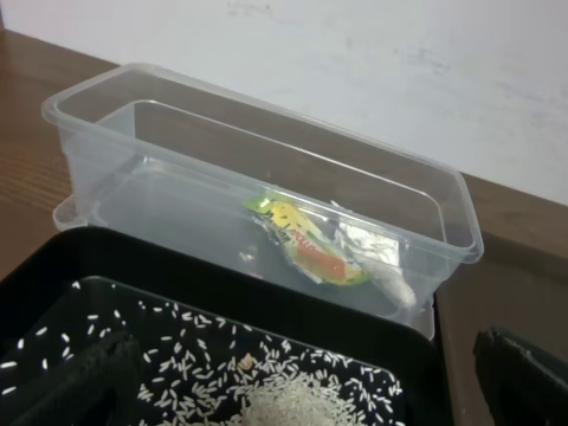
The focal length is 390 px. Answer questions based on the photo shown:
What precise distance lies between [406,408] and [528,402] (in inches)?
8.56

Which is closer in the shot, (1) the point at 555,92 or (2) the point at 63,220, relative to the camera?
(2) the point at 63,220

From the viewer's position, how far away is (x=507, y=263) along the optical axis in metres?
0.420

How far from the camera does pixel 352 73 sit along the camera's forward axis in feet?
1.816

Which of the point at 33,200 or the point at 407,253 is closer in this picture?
the point at 407,253

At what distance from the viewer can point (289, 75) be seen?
0.573m

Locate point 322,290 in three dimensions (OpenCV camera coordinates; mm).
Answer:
(31, 61, 301)

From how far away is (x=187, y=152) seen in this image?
40.4cm

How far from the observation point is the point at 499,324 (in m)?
0.340

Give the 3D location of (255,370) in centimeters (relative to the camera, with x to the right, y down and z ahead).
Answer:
(-1.9, 10.5, 25.6)

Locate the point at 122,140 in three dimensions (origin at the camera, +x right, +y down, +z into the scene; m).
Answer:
(-0.105, -0.048, 0.258)

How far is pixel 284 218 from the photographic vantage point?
268 millimetres

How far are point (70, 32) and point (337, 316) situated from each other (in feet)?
1.996

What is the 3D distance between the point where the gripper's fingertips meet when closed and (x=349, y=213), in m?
0.164

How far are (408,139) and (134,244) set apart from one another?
0.453 meters

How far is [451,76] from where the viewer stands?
0.526 meters

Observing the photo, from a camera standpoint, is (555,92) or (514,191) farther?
(514,191)

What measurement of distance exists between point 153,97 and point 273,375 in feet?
0.900

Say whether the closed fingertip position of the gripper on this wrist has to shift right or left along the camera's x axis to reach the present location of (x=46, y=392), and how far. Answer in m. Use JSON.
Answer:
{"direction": "left", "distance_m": 0.045}

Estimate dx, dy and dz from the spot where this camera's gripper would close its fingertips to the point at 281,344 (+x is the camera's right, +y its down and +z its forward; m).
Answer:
(-0.006, 0.061, 0.182)

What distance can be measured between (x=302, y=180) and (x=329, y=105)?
239mm

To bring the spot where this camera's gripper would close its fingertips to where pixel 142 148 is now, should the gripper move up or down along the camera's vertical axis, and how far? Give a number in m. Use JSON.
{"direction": "up", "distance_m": 0.076}

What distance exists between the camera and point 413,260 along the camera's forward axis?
0.865 ft

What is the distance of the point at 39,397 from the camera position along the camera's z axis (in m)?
0.066

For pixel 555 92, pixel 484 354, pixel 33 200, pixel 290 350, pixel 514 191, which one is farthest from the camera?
pixel 514 191

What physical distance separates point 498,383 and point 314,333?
8.22 inches

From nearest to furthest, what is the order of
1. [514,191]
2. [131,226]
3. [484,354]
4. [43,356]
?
[484,354] → [43,356] → [131,226] → [514,191]
